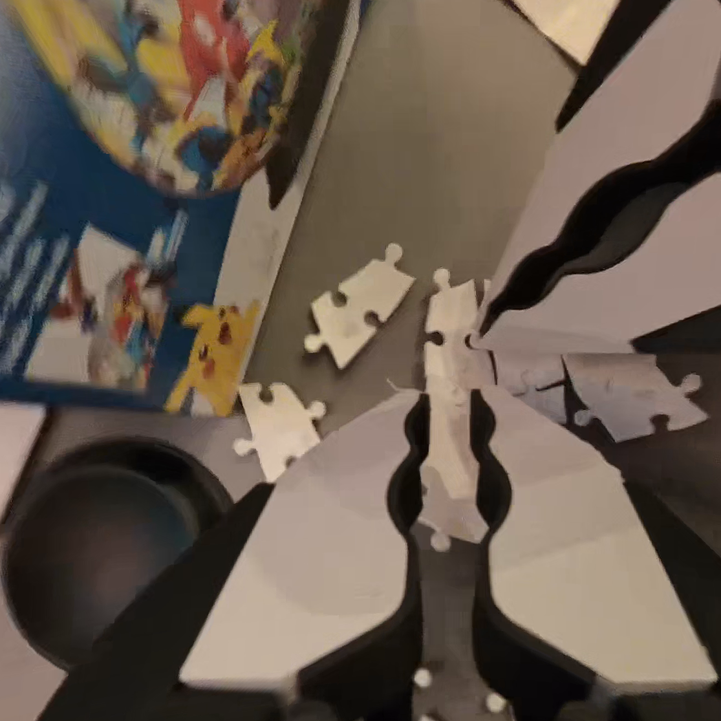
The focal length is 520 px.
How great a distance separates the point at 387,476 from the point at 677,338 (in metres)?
0.070

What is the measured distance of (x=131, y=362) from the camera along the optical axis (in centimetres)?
14.0

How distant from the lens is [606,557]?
0.070 meters

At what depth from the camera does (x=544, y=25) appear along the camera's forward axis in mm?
193

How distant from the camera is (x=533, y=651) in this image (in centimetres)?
5.8

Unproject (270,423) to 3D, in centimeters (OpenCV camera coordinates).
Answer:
(-3.0, 2.5, 19.3)

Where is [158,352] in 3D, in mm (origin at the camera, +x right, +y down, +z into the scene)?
(-50, 0, 148)

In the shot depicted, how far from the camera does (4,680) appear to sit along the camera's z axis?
20.6 centimetres

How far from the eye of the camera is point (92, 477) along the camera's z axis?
0.194 metres

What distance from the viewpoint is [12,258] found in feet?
0.344

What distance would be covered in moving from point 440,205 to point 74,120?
0.379ft

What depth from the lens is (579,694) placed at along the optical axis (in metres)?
0.054

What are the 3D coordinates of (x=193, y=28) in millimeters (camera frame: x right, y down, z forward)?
(-33, -69, 131)

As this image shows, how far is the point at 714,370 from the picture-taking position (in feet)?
0.533
